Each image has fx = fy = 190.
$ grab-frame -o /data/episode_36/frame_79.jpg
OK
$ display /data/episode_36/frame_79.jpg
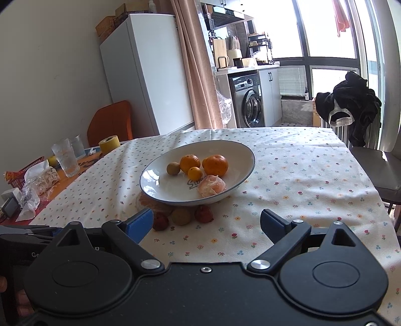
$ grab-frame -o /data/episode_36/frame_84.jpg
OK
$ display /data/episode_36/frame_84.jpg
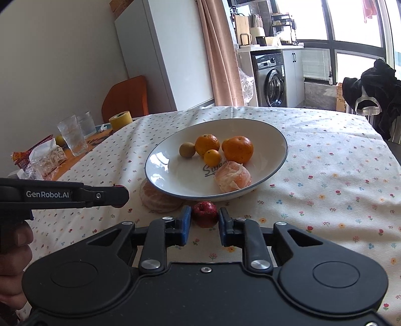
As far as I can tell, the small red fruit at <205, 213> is 5.0 in from the camera.
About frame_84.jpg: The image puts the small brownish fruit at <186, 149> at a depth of 12.2 in.
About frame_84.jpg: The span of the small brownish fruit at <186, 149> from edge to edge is 1.1 in.
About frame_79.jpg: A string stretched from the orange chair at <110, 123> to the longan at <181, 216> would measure 47.5 in.
